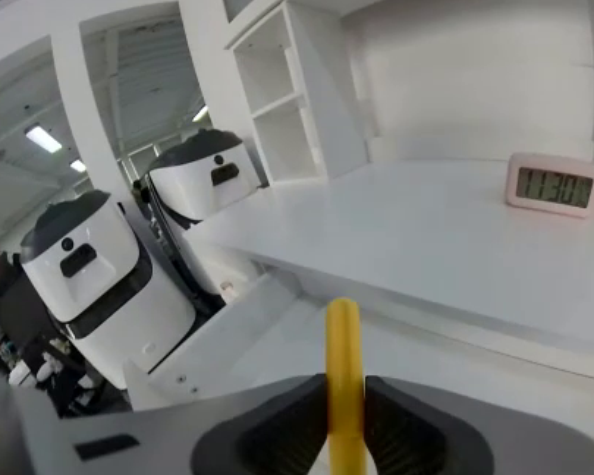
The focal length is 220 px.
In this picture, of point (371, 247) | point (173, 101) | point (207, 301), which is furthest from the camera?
point (173, 101)

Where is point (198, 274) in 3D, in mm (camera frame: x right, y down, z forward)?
(-602, 213, 1328)

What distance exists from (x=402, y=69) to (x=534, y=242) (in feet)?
2.24

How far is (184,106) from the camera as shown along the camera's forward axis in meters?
4.84

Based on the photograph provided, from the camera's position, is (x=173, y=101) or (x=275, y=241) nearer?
(x=275, y=241)

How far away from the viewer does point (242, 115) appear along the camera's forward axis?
1337 mm

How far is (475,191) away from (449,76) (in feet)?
1.45

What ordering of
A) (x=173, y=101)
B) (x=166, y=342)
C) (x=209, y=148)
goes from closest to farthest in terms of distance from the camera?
(x=166, y=342) → (x=209, y=148) → (x=173, y=101)

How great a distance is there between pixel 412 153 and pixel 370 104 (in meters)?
0.25

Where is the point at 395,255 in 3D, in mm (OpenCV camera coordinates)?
(105, 18, 222)

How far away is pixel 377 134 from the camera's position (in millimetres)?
750

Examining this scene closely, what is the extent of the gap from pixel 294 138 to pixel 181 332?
3.453ft

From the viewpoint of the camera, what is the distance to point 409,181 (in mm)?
442

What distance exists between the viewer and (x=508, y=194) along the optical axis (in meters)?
0.23

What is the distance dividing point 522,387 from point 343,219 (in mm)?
333

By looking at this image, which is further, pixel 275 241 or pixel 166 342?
pixel 166 342

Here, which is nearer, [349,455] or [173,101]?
[349,455]

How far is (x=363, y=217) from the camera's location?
0.34 meters

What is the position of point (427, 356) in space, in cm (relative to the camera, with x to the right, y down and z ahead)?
(15.1, 14.1, 20.6)

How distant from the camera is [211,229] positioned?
1.888 feet

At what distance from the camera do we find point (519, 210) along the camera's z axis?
0.21 m

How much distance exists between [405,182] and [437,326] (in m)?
0.33

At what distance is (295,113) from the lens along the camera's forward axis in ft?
2.79
